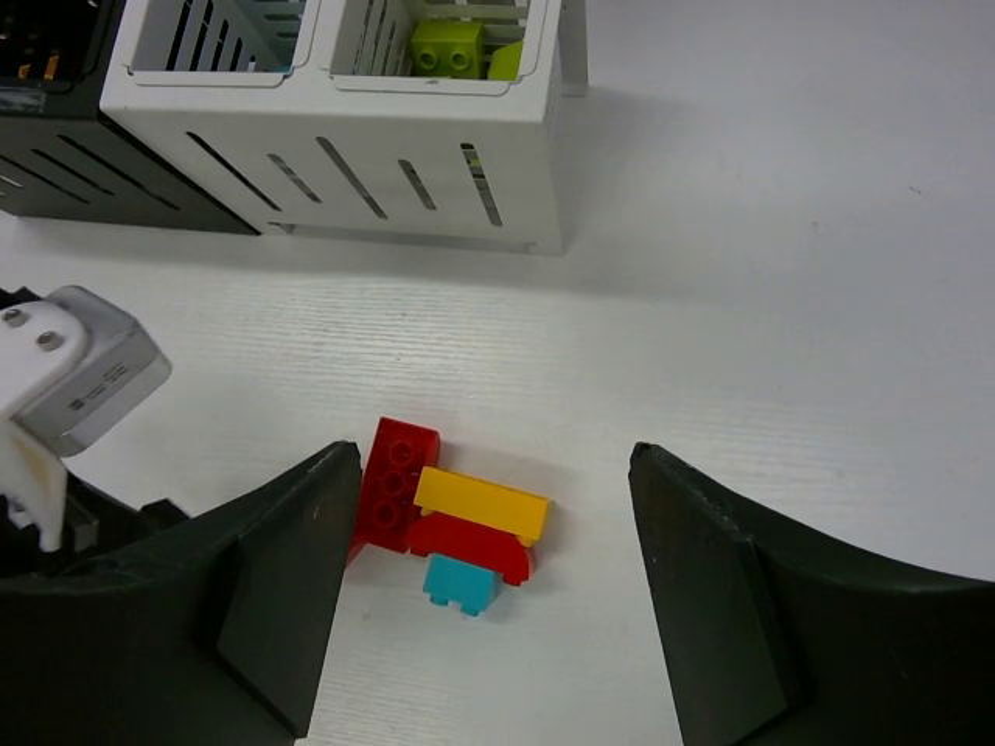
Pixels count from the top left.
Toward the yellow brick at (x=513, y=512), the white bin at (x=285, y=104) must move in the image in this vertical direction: down.
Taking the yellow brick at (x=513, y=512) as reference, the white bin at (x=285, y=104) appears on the left side in the photo.
